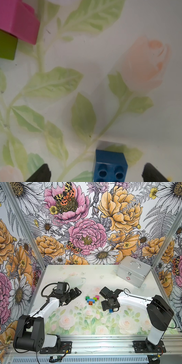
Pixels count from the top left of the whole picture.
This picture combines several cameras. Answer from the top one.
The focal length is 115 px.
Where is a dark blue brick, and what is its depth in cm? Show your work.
Location: (109, 170)
Edges: (94, 170), (126, 174)
Apparent span = √((126 − 94)² + (174 − 170)²) = 32 px
Real span ≈ 3.2 cm
Depth = focal length × real span ÷ apparent span = 115 × 3.2 ÷ 32 = 11.5 cm
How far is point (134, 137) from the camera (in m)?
0.128
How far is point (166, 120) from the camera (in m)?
0.124
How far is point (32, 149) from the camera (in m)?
0.129
